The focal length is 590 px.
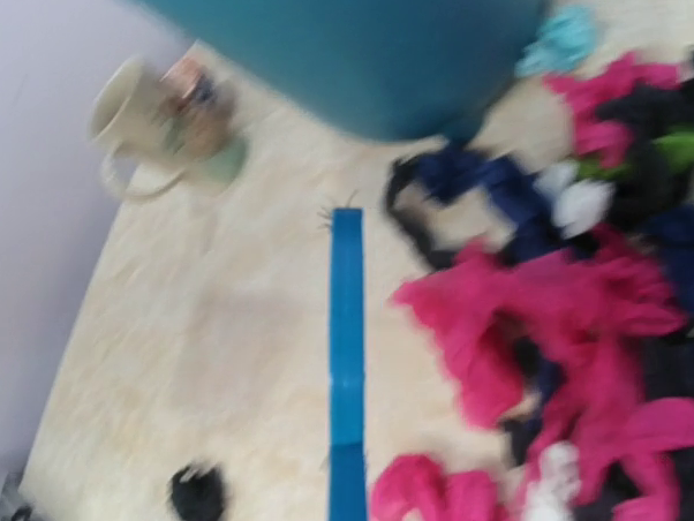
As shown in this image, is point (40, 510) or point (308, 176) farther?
point (40, 510)

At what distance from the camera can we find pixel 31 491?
63.1 centimetres

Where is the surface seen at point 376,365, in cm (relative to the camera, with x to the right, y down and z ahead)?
(1.9, 6.8, 37.5)

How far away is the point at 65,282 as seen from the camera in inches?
29.54

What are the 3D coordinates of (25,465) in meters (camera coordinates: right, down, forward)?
(-0.435, 0.278, 0.712)

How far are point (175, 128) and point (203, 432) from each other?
0.888 ft

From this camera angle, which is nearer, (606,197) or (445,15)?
(606,197)

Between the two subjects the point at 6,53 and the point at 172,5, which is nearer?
the point at 172,5

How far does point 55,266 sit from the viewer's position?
29.15 inches

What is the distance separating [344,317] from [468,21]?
235 mm

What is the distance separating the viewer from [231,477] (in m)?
0.421

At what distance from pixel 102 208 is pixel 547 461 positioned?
2.316 feet

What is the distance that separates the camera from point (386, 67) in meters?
0.327

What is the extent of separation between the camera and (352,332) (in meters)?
0.153

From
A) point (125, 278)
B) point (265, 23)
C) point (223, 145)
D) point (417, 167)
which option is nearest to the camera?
point (265, 23)

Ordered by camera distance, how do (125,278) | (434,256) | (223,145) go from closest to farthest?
(434,256)
(223,145)
(125,278)

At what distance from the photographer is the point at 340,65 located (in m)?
0.322

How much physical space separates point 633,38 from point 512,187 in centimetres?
15.4

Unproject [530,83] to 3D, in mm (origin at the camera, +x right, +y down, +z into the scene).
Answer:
(125, -120, 381)

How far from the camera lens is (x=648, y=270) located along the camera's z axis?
0.261 meters

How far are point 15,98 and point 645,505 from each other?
79.2cm

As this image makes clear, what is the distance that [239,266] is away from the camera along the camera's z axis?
516 mm

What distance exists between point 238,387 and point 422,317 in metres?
0.195
